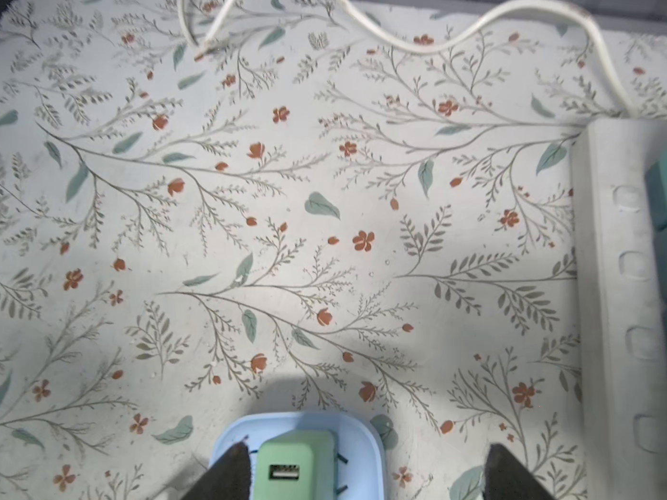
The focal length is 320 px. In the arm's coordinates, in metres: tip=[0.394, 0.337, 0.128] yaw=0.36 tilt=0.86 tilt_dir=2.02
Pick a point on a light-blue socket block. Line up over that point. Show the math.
Light-blue socket block: at (363, 494)
Going straight down, the gripper lands at: (382, 441)
Gap right in the picture ≈ -0.010 m
Gap up in the picture ≈ -0.023 m
Picture right, in the arm's axes = (cos(yaw), sin(yaw)) = (cos(0.36), sin(0.36)) = (0.936, 0.352)
Picture up, in the arm's axes = (-sin(yaw), cos(yaw)) = (-0.352, 0.936)
Move = gap right * picture right + gap up * picture up = -0.010 * (0.936, 0.352) + (-0.023) * (-0.352, 0.936) = (-0.001, -0.025) m
Target = tip + move = (0.394, 0.337) + (-0.001, -0.025) = (0.393, 0.312) m
Length of the move = sqrt((-0.001)^2 + (-0.025)^2) = 0.025 m
Lined up before the move (within 0.02 m)? 0.025 >= 0.02, so no
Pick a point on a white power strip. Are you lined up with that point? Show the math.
White power strip: at (620, 296)
Going straight down, the gripper lands at: (382, 441)
Gap right in the picture ≈ 0.137 m
Gap up in the picture ≈ 0.069 m
Picture right, in the arm's axes = (cos(yaw), sin(yaw)) = (cos(0.36), sin(0.36)) = (0.936, 0.352)
Picture up, in the arm's axes = (-sin(yaw), cos(yaw)) = (-0.352, 0.936)
Move = gap right * picture right + gap up * picture up = 0.137 * (0.936, 0.352) + 0.069 * (-0.352, 0.936) = (0.104, 0.113) m
Target = tip + move = (0.394, 0.337) + (0.104, 0.113) = (0.498, 0.450) m
Length of the move = sqrt(0.104^2 + 0.113^2) = 0.154 m
Lined up (within 0.02 m)? 0.154 >= 0.02, so no
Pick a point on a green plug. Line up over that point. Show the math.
Green plug: at (292, 494)
Going straight down, the gripper lands at: (382, 441)
Gap right in the picture ≈ -0.033 m
Gap up in the picture ≈ -0.015 m
Picture right, in the arm's axes = (cos(yaw), sin(yaw)) = (cos(0.36), sin(0.36)) = (0.936, 0.352)
Picture up, in the arm's axes = (-sin(yaw), cos(yaw)) = (-0.352, 0.936)
Move = gap right * picture right + gap up * picture up = -0.033 * (0.936, 0.352) + (-0.015) * (-0.352, 0.936) = (-0.026, -0.026) m
Target = tip + move = (0.394, 0.337) + (-0.026, -0.026) = (0.368, 0.311) m
Length of the move = sqrt((-0.026)^2 + (-0.026)^2) = 0.037 m
Lined up before the move (within 0.02 m)? 0.037 >= 0.02, so no
